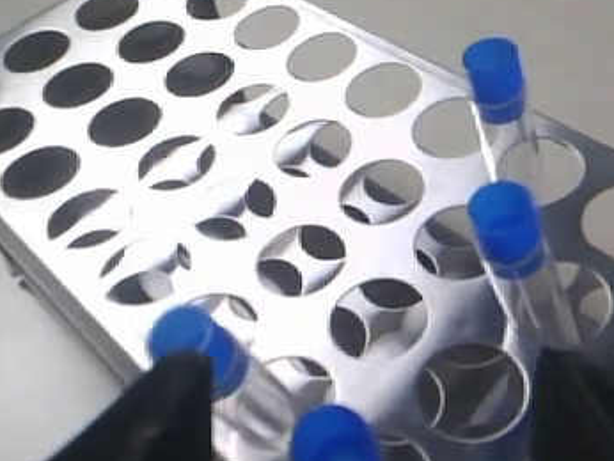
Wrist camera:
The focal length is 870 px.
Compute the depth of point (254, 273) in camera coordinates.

I'd estimate 19.9cm.

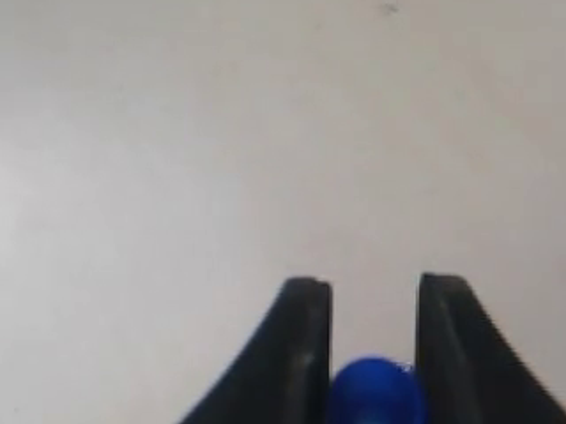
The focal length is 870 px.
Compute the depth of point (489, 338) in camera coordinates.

I'd estimate 9.9cm.

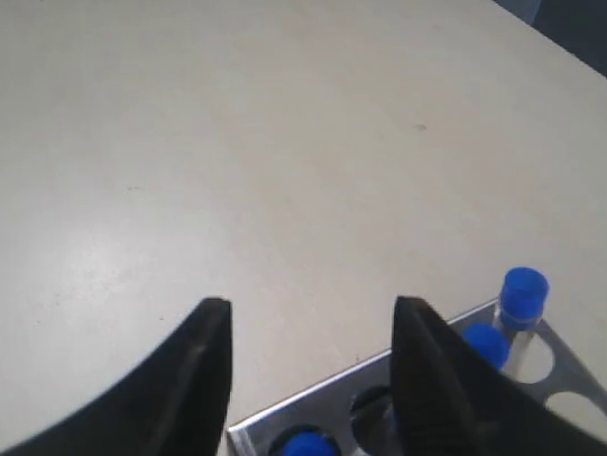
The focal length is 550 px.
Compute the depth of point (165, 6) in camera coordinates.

I'd estimate 49.6cm.

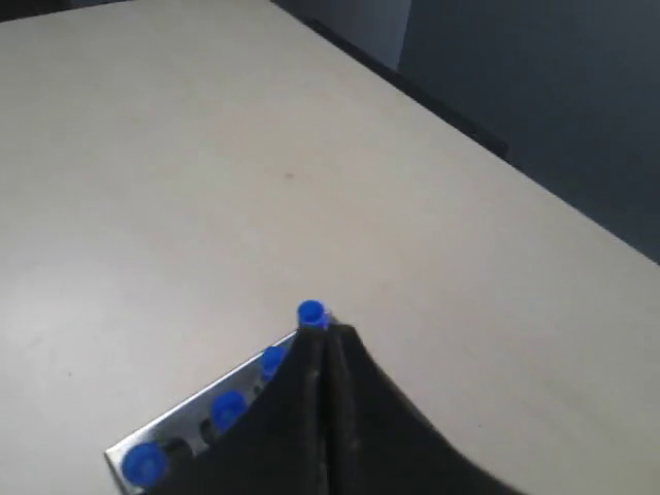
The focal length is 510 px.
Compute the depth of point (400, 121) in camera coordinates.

I'd estimate 52.9cm.

